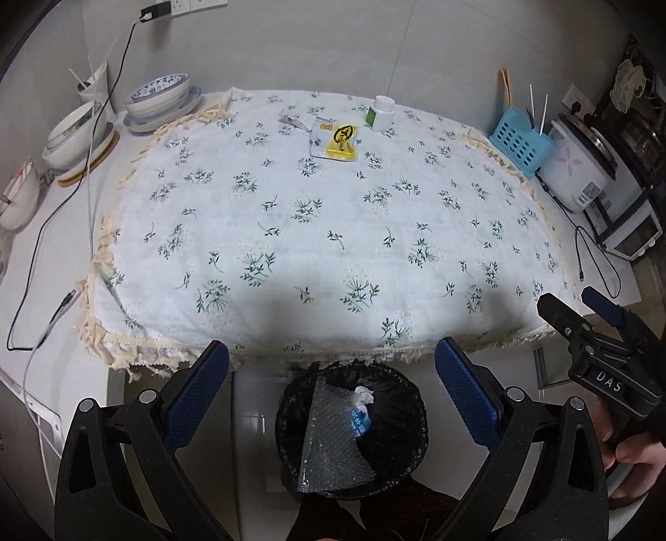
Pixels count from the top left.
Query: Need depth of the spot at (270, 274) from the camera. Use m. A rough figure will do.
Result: 0.27 m or so.
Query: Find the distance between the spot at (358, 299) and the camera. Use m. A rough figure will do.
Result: About 0.27 m from the camera.
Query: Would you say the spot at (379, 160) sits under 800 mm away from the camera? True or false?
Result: True.
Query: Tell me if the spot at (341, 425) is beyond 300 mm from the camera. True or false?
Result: True.
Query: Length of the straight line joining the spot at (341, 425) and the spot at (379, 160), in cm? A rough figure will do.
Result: 51 cm or so.
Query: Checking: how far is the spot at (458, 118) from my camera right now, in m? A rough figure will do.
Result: Roughly 0.54 m from the viewpoint.
